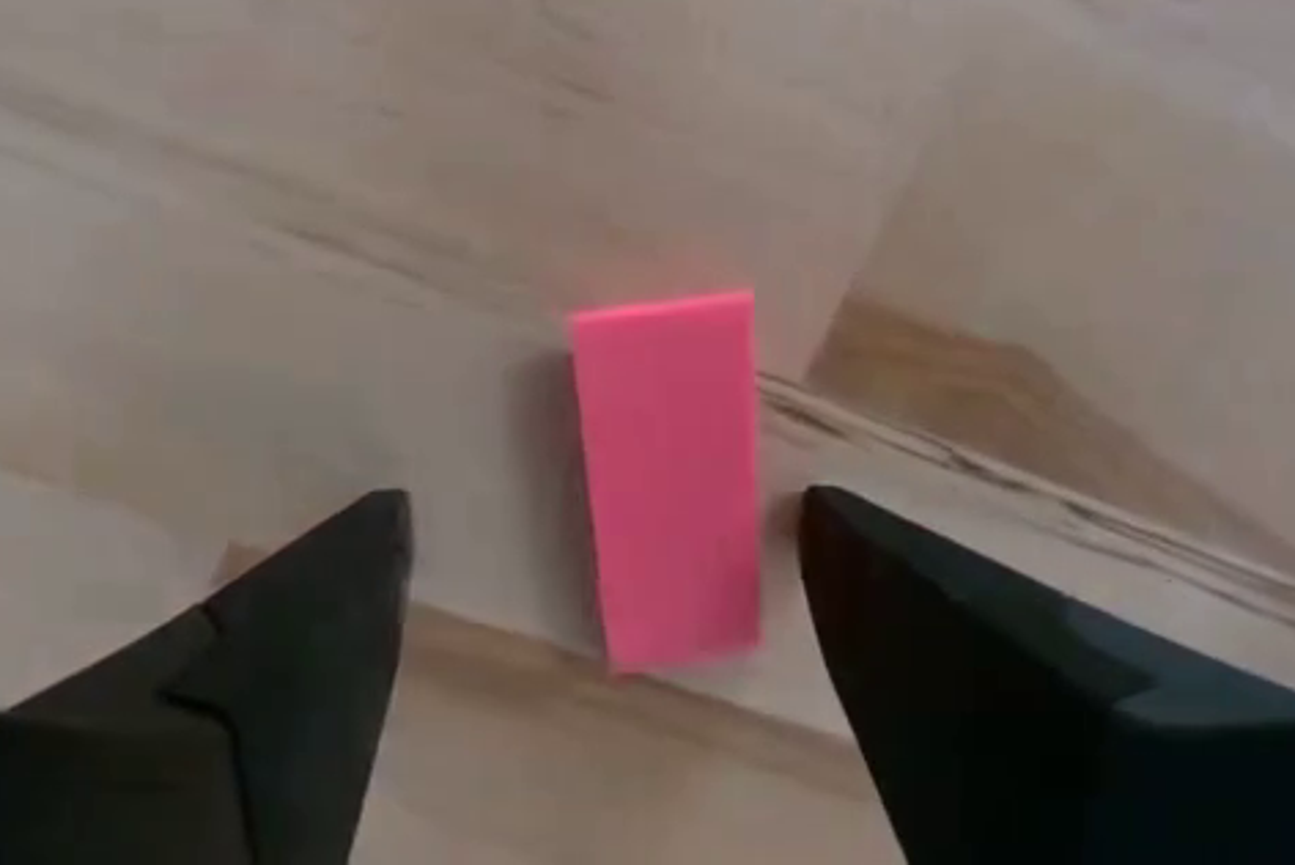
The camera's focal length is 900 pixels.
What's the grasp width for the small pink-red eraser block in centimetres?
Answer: Approximately 1.9 centimetres
